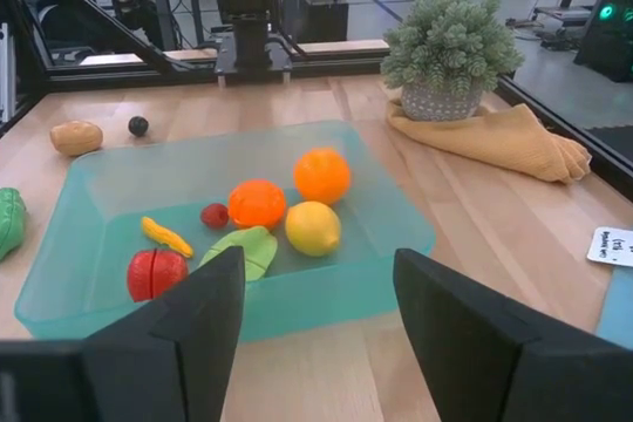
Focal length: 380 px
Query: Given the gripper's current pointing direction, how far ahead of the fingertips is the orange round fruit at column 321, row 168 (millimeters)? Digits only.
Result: 237
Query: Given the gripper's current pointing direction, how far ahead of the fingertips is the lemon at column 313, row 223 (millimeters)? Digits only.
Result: 179
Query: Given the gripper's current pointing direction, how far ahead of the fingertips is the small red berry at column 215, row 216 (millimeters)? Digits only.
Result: 223
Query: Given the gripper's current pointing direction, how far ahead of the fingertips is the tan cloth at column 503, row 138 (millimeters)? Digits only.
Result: 320
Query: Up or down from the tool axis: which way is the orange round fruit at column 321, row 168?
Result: down
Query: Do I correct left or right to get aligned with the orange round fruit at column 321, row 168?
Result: right
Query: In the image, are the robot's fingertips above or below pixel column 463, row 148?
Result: below
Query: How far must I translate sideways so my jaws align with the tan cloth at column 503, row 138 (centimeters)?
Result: 23.2 to the right
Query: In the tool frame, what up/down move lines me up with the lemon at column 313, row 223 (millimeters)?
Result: 60 down
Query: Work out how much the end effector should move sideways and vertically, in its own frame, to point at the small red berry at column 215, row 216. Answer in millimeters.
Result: 72 to the left, then 72 down
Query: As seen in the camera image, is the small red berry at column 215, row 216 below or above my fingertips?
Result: above
